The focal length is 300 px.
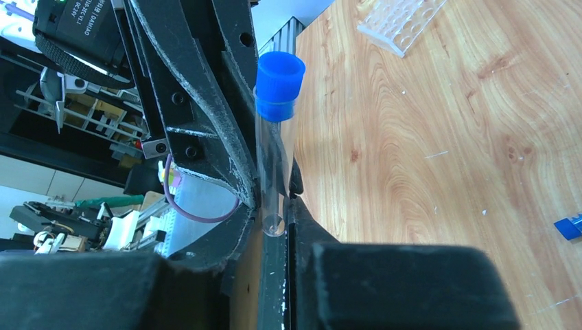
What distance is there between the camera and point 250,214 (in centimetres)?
11.0

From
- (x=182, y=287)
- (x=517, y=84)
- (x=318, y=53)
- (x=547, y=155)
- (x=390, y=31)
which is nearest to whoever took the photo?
(x=182, y=287)

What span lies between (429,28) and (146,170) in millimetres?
4222

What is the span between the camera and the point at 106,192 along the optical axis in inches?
156.32

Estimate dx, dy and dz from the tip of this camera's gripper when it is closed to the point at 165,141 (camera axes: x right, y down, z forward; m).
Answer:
(-0.065, -0.030, 0.021)

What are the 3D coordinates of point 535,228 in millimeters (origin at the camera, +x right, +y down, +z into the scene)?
(179, 47, 211)

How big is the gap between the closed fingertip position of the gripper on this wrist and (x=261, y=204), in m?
0.03

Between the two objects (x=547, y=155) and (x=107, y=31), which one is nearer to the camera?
(x=107, y=31)

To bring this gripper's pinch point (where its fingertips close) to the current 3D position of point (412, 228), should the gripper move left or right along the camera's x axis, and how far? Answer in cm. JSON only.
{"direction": "right", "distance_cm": 12.6}

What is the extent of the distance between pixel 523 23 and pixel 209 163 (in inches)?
12.21

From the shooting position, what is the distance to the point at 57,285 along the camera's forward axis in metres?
0.03

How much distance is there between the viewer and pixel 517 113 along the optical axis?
0.25 meters

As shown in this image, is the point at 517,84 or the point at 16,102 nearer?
the point at 517,84

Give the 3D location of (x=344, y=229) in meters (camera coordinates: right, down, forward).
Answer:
(0.066, 0.077, 0.345)

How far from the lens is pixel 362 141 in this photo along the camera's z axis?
373mm

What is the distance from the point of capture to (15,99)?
12.406ft

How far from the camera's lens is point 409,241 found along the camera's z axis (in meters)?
0.28

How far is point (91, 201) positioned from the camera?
103.89 inches

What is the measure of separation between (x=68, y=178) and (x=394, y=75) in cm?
446.7

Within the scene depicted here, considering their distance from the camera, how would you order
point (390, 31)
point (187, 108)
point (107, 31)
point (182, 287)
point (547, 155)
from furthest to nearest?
point (390, 31) > point (547, 155) > point (107, 31) > point (187, 108) > point (182, 287)

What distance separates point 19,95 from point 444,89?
5.12 meters

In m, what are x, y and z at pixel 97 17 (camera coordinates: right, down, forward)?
(-0.124, -0.095, 0.191)

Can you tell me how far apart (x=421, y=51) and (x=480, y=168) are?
0.550ft

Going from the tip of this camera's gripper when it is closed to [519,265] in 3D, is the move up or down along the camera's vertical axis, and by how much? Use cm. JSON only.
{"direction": "down", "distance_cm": 5.6}

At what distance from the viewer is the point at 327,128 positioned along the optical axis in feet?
1.43

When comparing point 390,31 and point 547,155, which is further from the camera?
point 390,31

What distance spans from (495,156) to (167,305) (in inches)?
11.19
